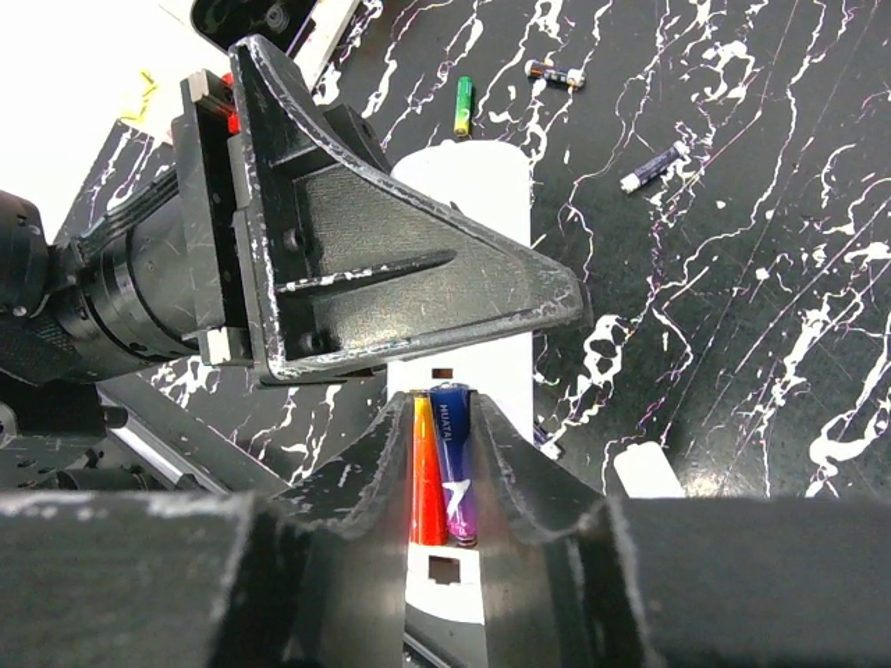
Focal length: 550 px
Q1. Quick one: fingertip distance to the orange-red battery seen at 428,504?
A1. 0.03 metres, roughly.

Q2. What's the camera depth reading for the purple battery seen at 450,400?
A2. 0.15 metres.

